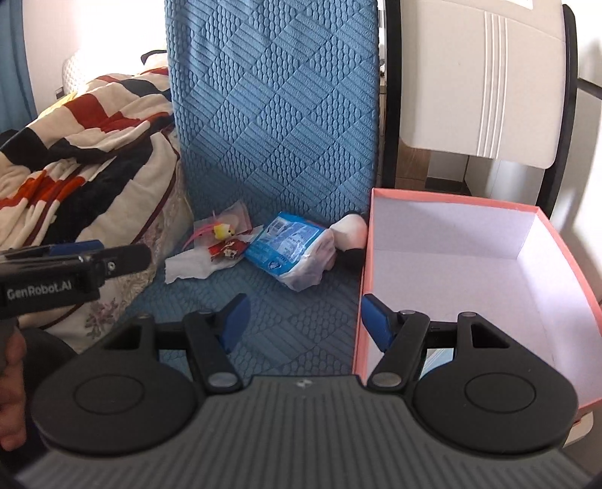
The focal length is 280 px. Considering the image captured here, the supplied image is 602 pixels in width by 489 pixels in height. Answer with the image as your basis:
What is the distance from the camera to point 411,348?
0.221ft

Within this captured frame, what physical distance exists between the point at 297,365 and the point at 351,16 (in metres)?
0.461

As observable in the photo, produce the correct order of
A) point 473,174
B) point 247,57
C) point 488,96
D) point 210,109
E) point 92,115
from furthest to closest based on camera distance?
1. point 473,174
2. point 92,115
3. point 210,109
4. point 247,57
5. point 488,96

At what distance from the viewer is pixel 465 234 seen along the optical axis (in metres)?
0.413

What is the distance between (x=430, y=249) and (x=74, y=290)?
47.8 cm

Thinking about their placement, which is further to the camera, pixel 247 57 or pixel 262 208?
pixel 262 208

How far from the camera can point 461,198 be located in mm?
379

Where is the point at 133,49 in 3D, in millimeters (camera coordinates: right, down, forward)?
(-941, -994, 1069)

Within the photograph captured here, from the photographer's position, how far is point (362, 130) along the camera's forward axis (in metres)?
0.379

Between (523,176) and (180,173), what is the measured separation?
0.933 meters

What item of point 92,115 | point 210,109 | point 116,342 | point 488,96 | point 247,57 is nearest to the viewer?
point 116,342

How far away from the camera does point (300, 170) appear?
453 millimetres

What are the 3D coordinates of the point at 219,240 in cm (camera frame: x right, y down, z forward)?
(-14.8, 1.6, 46.7)

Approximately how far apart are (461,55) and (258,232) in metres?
0.450

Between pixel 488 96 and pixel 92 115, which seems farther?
pixel 92 115

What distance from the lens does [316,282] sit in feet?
1.210

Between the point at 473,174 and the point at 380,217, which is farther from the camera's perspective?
the point at 473,174

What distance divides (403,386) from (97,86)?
105.3 cm

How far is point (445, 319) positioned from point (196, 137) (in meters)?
0.502

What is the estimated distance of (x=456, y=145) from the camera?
36.2 centimetres

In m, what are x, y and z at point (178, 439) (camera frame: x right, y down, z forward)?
(-0.023, 0.037, 0.036)

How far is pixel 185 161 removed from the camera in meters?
0.481

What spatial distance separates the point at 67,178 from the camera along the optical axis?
0.383 m
